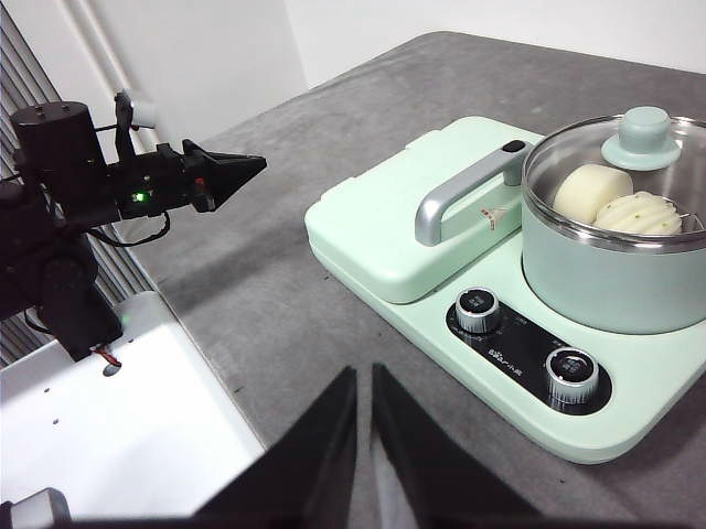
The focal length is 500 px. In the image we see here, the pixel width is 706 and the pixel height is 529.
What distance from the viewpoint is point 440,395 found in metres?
0.417

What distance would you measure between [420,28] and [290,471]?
1180 mm

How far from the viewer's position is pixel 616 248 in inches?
12.50

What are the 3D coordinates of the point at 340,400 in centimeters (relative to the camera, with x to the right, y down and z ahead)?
(-0.4, 2.8, 10.1)

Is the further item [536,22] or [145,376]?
[536,22]

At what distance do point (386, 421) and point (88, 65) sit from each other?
150.1cm

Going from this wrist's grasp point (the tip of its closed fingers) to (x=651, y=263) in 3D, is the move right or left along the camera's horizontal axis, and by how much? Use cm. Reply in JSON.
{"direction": "right", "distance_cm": 18.1}

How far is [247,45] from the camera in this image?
148.2cm

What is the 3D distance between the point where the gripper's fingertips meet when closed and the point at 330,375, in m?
0.342

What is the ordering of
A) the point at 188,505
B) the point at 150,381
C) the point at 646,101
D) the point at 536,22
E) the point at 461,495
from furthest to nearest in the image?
the point at 536,22
the point at 646,101
the point at 150,381
the point at 188,505
the point at 461,495

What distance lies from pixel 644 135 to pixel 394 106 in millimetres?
563

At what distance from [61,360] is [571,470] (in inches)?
20.31

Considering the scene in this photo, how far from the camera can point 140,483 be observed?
41.6 cm

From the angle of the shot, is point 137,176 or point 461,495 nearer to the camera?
point 461,495

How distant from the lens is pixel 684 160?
37.2 centimetres

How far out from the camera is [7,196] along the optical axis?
1.355 feet

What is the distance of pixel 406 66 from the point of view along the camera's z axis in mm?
960

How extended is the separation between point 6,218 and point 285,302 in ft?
0.852

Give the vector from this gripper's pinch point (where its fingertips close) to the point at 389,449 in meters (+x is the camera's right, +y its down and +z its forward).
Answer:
(0.004, 0.004, -0.034)

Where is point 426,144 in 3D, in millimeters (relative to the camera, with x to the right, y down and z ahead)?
(72, -131, 553)

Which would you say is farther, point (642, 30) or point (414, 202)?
point (642, 30)

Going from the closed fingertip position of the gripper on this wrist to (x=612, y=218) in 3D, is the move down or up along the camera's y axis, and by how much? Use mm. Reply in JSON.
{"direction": "up", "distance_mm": 61}

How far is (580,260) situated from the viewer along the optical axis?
339 mm

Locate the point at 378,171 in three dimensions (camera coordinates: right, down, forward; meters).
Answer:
(0.018, -0.099, 0.534)

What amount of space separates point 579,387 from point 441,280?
0.478 feet

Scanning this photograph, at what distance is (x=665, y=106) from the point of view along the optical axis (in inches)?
26.27

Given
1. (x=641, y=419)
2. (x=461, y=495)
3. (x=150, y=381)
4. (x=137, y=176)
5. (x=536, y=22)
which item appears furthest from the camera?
(x=536, y=22)
